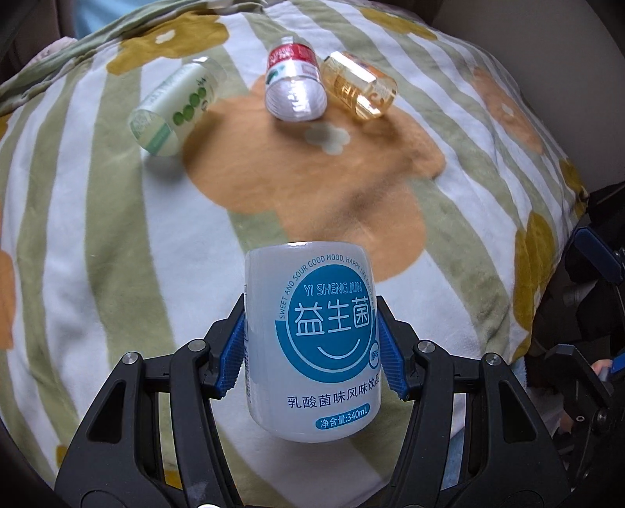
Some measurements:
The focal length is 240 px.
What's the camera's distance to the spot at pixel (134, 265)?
About 0.150 m.
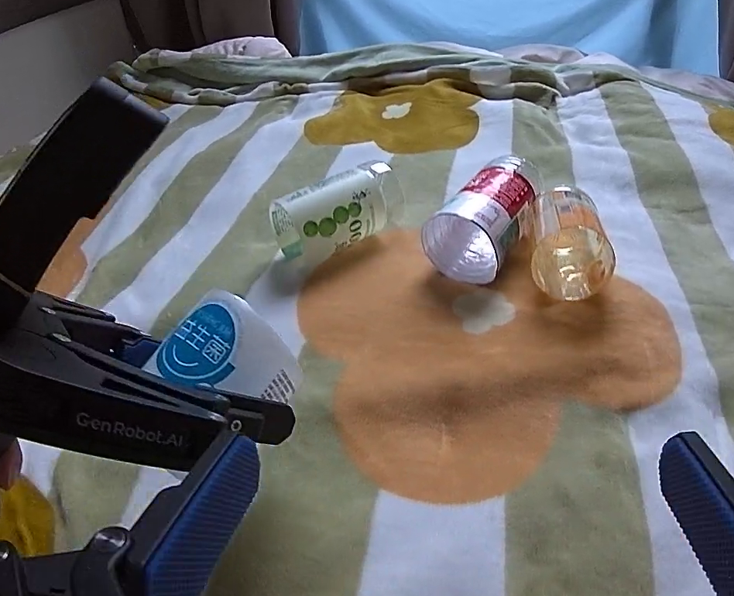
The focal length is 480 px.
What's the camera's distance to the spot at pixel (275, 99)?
About 0.745 m.
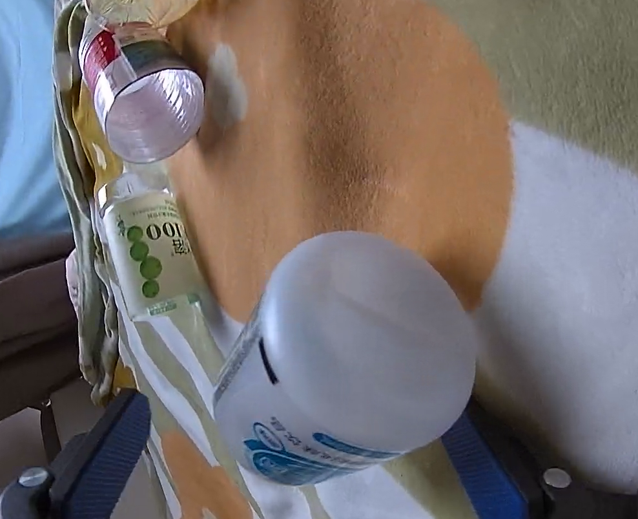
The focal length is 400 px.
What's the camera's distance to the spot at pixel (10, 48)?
About 0.693 m.
